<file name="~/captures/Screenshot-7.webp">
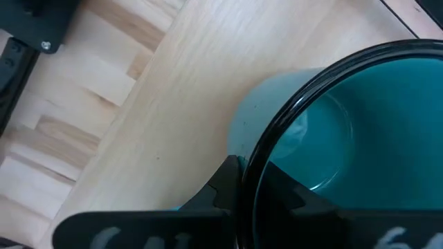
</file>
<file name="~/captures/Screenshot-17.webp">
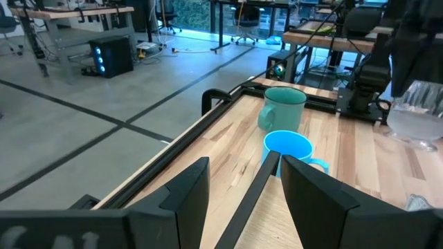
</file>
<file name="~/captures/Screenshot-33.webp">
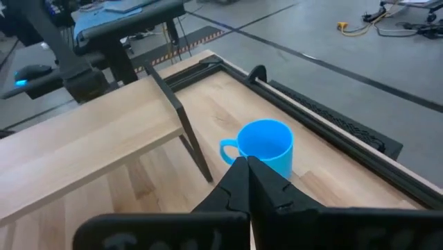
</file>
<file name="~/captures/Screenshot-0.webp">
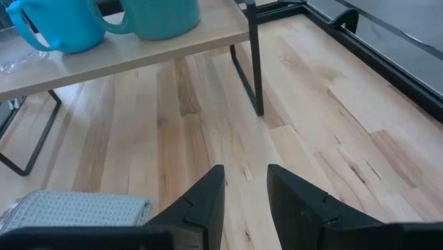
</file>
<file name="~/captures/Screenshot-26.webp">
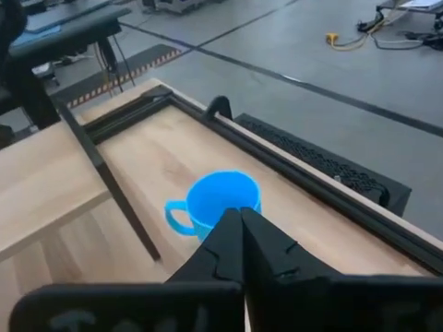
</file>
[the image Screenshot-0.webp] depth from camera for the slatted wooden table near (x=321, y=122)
Approx. 0.376 m
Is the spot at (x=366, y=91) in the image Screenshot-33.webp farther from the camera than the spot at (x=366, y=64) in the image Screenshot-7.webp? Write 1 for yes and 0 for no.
1
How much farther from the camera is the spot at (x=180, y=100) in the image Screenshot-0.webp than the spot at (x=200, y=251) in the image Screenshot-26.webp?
0.405 m
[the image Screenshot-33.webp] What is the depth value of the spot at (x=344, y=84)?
Approx. 1.867 m
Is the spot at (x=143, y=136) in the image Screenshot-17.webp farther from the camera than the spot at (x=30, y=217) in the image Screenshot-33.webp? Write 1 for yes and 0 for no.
1
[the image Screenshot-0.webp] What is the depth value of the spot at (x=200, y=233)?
Approx. 0.051 m
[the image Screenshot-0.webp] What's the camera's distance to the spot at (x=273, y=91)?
Approx. 0.446 m
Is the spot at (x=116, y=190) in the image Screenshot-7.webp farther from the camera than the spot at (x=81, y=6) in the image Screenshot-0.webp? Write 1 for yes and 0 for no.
0
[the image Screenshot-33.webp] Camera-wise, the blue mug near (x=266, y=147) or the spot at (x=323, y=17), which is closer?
The blue mug near (x=266, y=147)
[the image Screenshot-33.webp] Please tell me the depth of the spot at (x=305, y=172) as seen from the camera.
Approx. 0.389 m
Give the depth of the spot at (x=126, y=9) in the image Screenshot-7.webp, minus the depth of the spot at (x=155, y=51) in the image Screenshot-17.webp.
-4.039 m
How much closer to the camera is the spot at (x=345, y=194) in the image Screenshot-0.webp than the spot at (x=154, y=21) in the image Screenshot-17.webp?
4.478 m
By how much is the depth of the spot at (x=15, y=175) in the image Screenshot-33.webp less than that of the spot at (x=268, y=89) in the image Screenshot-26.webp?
2.025 m
